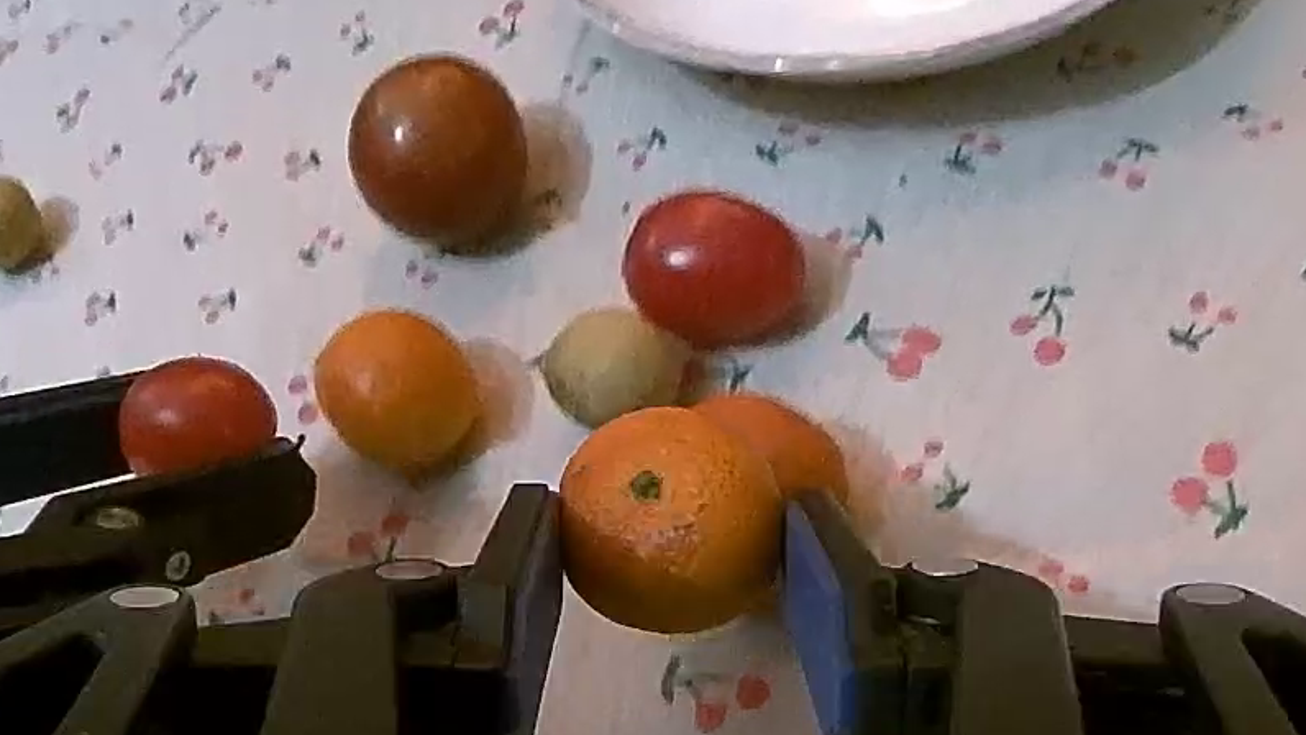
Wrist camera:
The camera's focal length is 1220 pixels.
Quick one: in the image, is the orange @ (668, 512) right of the dark brownish tomato @ (438, 151) or left of it?

Right

To reach the dark brownish tomato @ (438, 151), does the red tomato @ (714, 269) need to go left or right, judging by the image?

Left

vertically in the picture, does the red tomato @ (714, 269) go down or up to reach the orange @ (668, 512)?

Down

Against the orange @ (668, 512), is the red tomato @ (714, 269) nearer to or farther from the camera? Reply closer or farther.

Farther

Does the dark brownish tomato @ (438, 151) measure less than 2 cm in width?

No

Is the red tomato @ (714, 269) narrow enough to fit between gripper fingers that open to 2.4 cm?

No

From the dark brownish tomato @ (438, 151), is the red tomato @ (714, 269) down or up in the frame?

Down

Would carrying the orange @ (668, 512) to the dark brownish tomato @ (438, 151) move it farther from the camera or closer to the camera?

Farther

